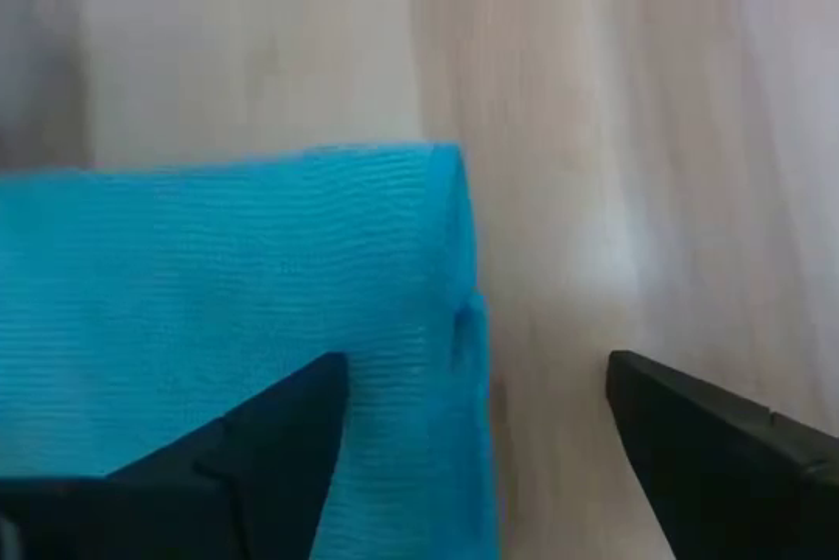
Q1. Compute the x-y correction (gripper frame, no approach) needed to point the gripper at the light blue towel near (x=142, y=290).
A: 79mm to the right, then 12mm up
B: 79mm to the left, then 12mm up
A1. B

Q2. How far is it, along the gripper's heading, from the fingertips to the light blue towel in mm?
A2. 14mm.

